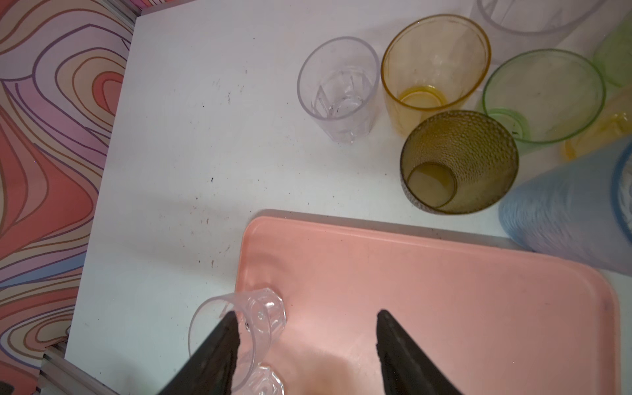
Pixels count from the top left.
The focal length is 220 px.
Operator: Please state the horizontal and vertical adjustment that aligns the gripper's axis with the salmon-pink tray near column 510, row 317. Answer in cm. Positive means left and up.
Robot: (-20.2, -10.9)
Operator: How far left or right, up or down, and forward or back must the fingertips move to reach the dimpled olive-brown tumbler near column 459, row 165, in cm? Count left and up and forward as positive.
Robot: (-15.8, 1.3, 15.7)
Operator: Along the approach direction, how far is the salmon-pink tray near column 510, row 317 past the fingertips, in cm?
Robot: 8.6
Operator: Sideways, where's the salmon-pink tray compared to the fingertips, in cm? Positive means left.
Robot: -20.2
